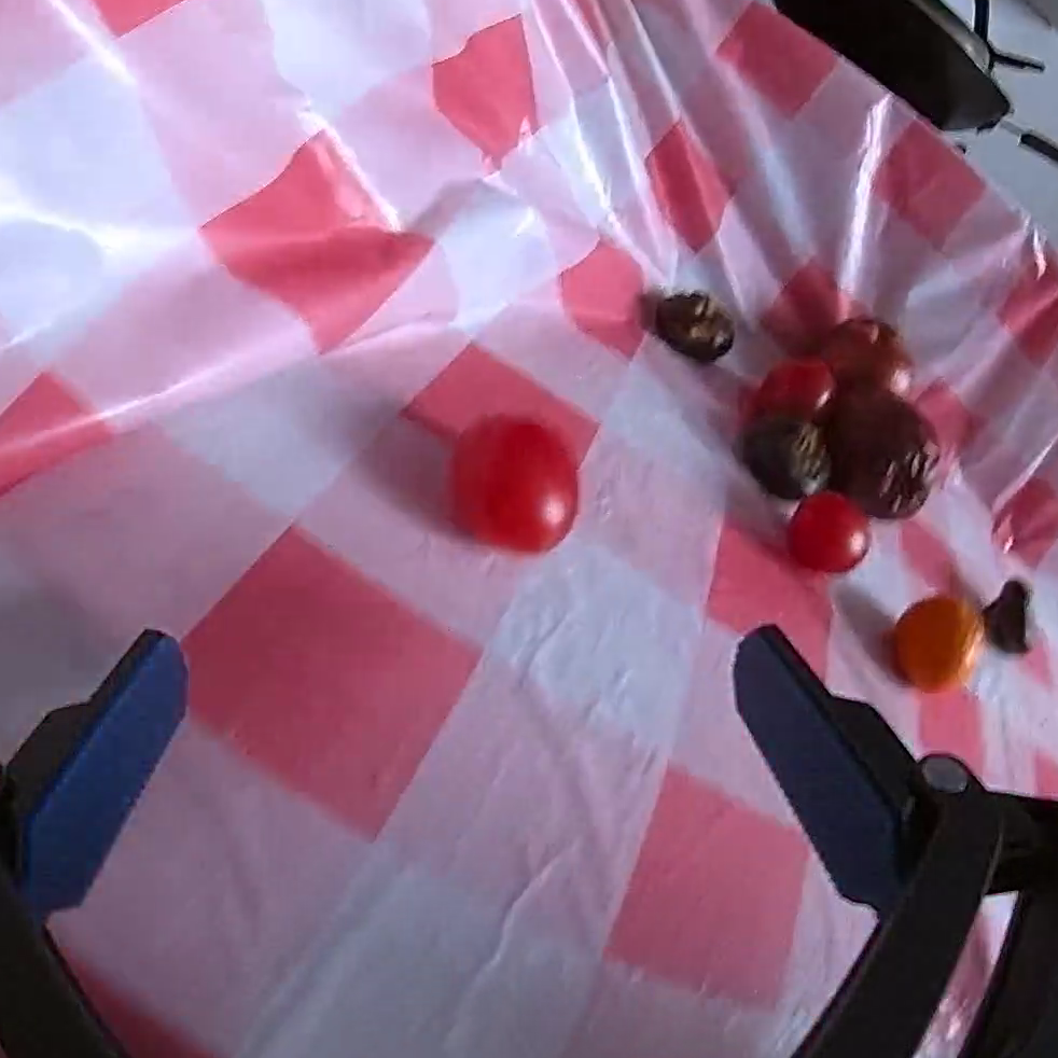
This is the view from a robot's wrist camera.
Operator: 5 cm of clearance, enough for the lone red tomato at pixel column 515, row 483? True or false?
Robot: true
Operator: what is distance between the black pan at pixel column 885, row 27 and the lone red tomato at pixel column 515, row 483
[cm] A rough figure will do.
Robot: 58 cm
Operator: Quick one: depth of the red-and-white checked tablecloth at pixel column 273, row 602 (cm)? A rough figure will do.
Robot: 15 cm
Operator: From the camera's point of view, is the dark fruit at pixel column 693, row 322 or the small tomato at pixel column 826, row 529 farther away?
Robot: the dark fruit
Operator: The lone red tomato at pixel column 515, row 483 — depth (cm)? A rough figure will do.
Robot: 17 cm
